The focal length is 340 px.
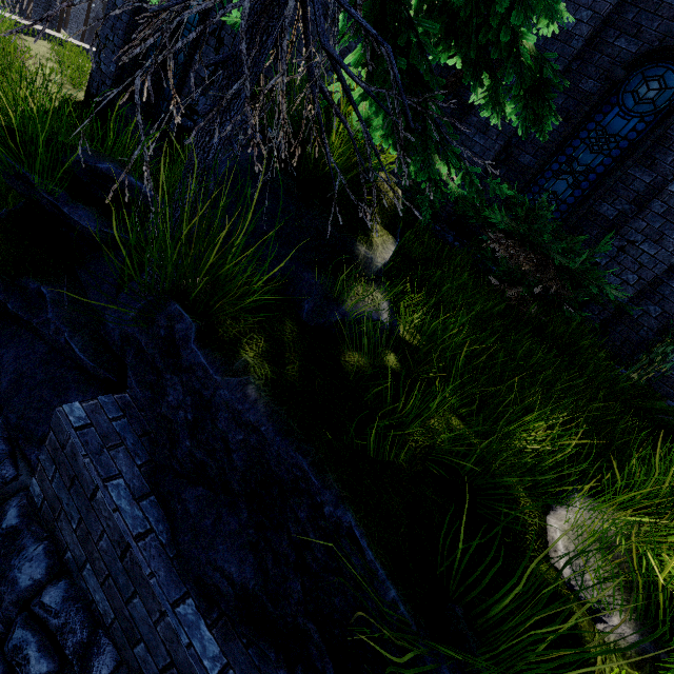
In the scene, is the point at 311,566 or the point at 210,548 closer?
the point at 311,566

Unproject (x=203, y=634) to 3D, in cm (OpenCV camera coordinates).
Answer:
(-65, 145, 164)

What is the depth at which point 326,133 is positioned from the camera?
329 cm

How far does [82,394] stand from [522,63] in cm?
447

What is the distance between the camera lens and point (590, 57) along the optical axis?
20.8ft

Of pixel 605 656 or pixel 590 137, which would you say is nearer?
pixel 605 656

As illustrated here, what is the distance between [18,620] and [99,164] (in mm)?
4091

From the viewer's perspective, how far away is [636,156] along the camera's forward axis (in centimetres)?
609

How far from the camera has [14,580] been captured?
2.12 m

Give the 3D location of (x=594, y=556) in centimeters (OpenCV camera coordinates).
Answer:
(158, 135, 207)

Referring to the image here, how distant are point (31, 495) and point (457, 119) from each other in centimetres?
936

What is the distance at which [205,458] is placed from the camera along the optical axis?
186 cm

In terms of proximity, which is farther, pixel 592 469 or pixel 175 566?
pixel 592 469

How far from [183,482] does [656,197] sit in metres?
8.36

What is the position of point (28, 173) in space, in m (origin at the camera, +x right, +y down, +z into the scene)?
(-3.21, -1.70, 3.51)

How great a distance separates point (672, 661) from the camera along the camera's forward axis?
174 centimetres

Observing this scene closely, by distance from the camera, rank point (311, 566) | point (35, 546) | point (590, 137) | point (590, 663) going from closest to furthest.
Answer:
point (311, 566) < point (590, 663) < point (35, 546) < point (590, 137)

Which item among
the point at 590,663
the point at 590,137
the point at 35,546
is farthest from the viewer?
the point at 590,137

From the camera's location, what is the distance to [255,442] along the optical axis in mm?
1727

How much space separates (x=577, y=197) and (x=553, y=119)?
189 inches

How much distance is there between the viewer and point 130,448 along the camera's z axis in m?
2.10

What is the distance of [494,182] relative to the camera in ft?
9.14

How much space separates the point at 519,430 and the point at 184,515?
2.27 meters
